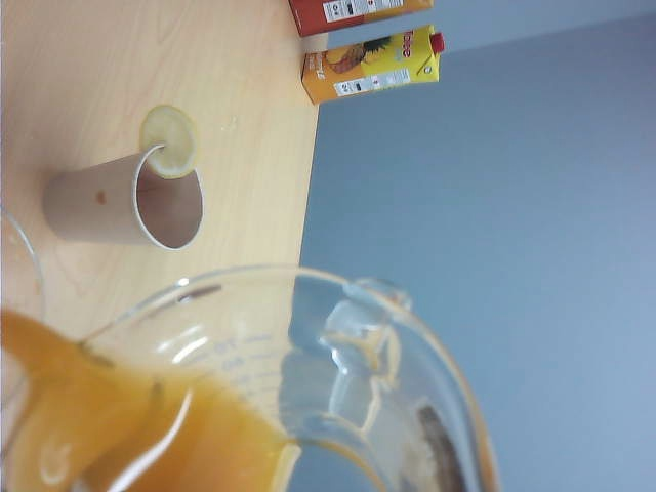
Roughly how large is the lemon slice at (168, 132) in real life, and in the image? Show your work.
Physical span ≈ 4.9 cm
Endpoints: (168, 106), (168, 177)
Span in the image = 177 − 106 = 71 px
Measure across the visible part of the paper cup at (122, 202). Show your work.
Physical span ≈ 6.0 cm
Endpoints: (119, 242), (127, 157)
Span in the image = √((127 − 119)² + (242 − 157)²) = 85 px
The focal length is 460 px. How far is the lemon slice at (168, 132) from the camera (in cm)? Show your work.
Depth = focal length × physical span ÷ span in the image = 460 × 4.9 ÷ 71 = 31.7 cm
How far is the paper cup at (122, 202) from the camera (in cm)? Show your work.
Depth = focal length × physical span ÷ span in the image = 460 × 6.0 ÷ 85 = 32.5 cm
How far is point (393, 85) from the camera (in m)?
0.801
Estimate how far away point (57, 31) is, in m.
0.361
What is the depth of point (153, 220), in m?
0.370
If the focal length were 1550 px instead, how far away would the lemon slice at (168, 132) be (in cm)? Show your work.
Depth = focal length × physical span ÷ span in the image = 1550 × 4.9 ÷ 71 = 107.0 cm
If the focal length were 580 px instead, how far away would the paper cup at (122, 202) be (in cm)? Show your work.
Depth = focal length × physical span ÷ span in the image = 580 × 6.0 ÷ 85 = 40.9 cm
